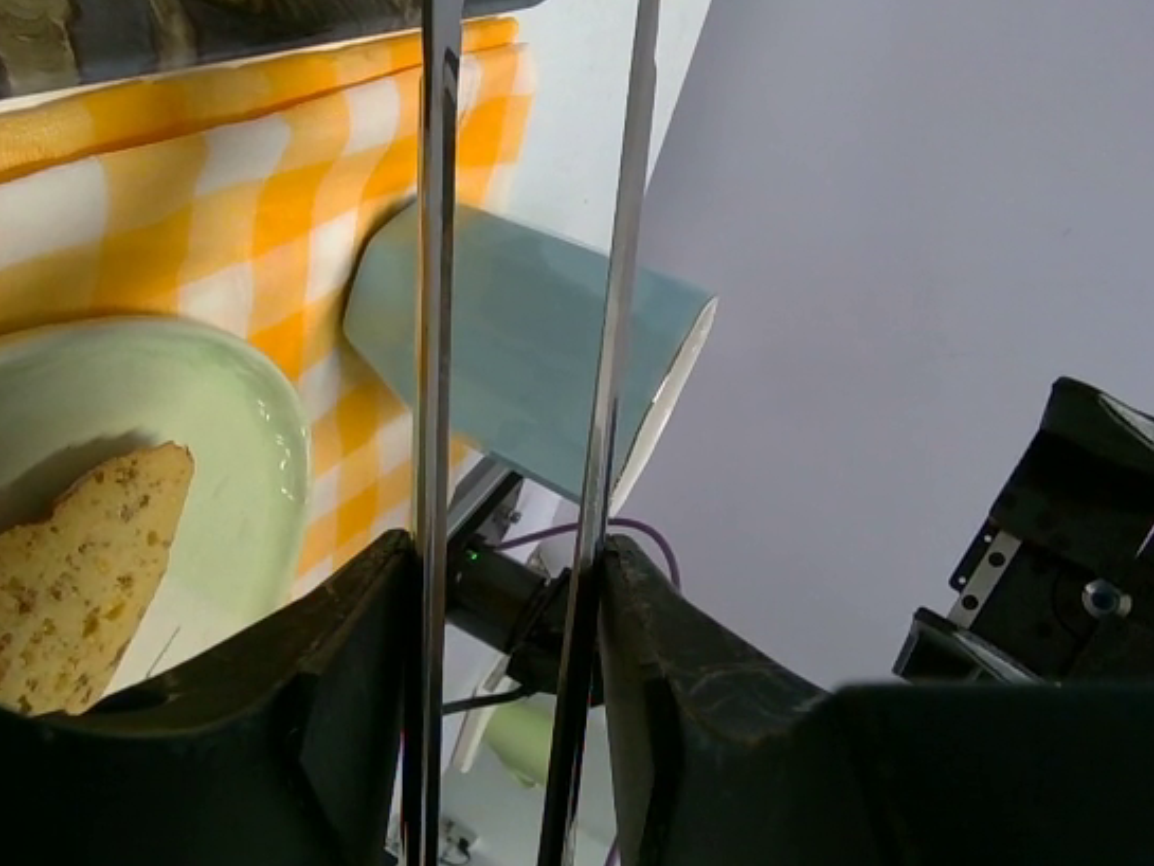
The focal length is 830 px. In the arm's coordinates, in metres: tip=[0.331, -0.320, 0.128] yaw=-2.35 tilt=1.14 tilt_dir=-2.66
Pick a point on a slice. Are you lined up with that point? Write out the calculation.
Slice: at (32, 627)
Where the gripper would land if lowered vertically: (83, 346)
Error right in the picture ≈ -0.052 m
Error up in the picture ≈ -0.019 m
Picture right, in the arm's axes = (cos(yaw), sin(yaw)) = (cos(-2.35), sin(-2.35)) = (-0.703, -0.711)
Picture up, in the arm's axes = (-sin(yaw), cos(yaw)) = (0.711, -0.703)
Move = error right × picture right + error up × picture up = -0.052 × (-0.703, -0.711) + (-0.019) × (0.711, -0.703) = (0.023, 0.050) m
New position = tip + move = (0.331, -0.320) + (0.023, 0.050) = (0.354, -0.270) m
Length of the move = √(0.023² + 0.050²) = 0.055 m
Lined up (within 0.02 m)? 0.055 ≥ 0.02, so no
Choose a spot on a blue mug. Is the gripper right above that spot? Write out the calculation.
Blue mug: at (526, 316)
Where the gripper would land if lowered vertically: (83, 346)
Error right in the picture ≈ 0.087 m
Error up in the picture ≈ -0.073 m, after correcting for the viewing angle (in raw pixels, the point is above the landing spot)
Picture right, in the arm's axes = (cos(yaw), sin(yaw)) = (cos(-2.35), sin(-2.35)) = (-0.703, -0.711)
Picture up, in the arm's axes = (-sin(yaw), cos(yaw)) = (0.711, -0.703)
Move = error right × picture right + error up × picture up = 0.087 × (-0.703, -0.711) + (-0.073) × (0.711, -0.703) = (-0.113, -0.011) m
New position = tip + move = (0.331, -0.320) + (-0.113, -0.011) = (0.218, -0.331) m
Length of the move = √((-0.113)² + (-0.011)²) = 0.114 m
Lined up (within 0.02 m)? 0.114 ≥ 0.02, so no
